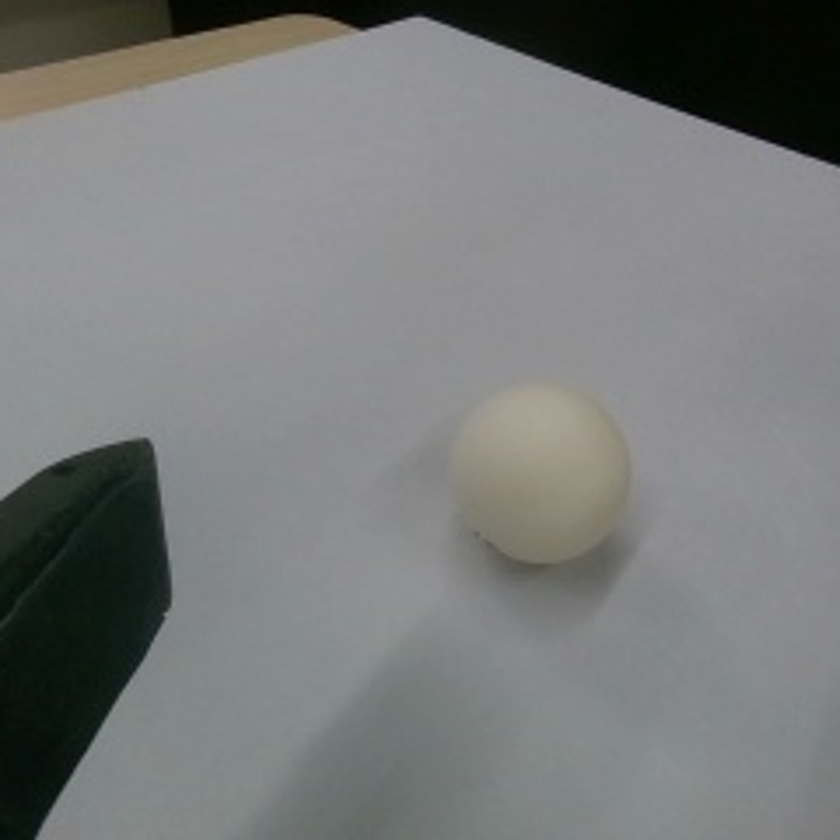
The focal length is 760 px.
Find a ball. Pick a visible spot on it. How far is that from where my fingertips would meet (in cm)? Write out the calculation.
Where the fingertips would meet: at (506, 470), depth ≈ 11.4 cm
Ball: at (540, 474), depth ≈ 15.4 cm
Forward = object depth − fingertip depth = 15.4 − 11.4 = 4.0 cm
Right of the fingertips ≈ 1.1 cm
Down from the fingertips ≈ 0.3 cm
Distance = √(forward² + right² + down²) = √(4.0² + 1.1² + 0.3²) = 4.2 cm
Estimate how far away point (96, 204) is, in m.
0.273
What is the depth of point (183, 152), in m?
0.310
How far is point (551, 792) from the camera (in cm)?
14.1
